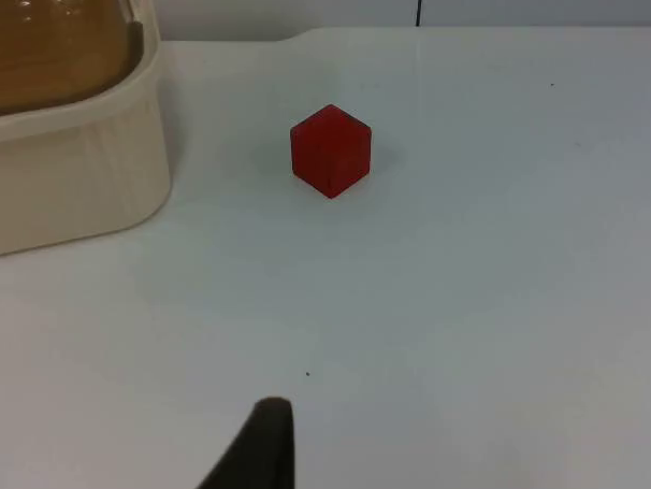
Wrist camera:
Input: Check the photo: how much farther is the point at (x=489, y=87) than the point at (x=332, y=177)?
A: 12.6cm
B: 18.0cm
C: 25.7cm
D: 36.8cm
Output: A
Input: I'd like the distance from the camera to the red block @ (x=331, y=150).
A: 101.3cm
B: 52.7cm
Output: B
Input: Of the point at (x=255, y=291) and the point at (x=620, y=167), which has the smaller depth?
A: the point at (x=620, y=167)
B: the point at (x=255, y=291)
Output: B
Input: What's the distance between the point at (x=332, y=177) and the red block @ (x=331, y=150)?
A: 2.3cm
B: 0.6cm
C: 0.3cm
D: 1.2cm
Output: A
Input: Q: distance between the point at (x=620, y=167) and the point at (x=447, y=167)?
A: 5.8cm
B: 14.9cm
C: 9.3cm
Output: B
Input: How much is the distance from the point at (x=489, y=87) to the point at (x=573, y=322)?
A: 14.2cm
B: 62.4cm
C: 29.8cm
Output: C
Input: Please report the distance between the lens and the point at (x=201, y=247).
A: 10.9cm
B: 23.5cm
C: 50.8cm
Output: C
Input: So how far away from us is the point at (x=447, y=167) in this picture?
A: 58.0cm
B: 32.3cm
C: 18.0cm
Output: A
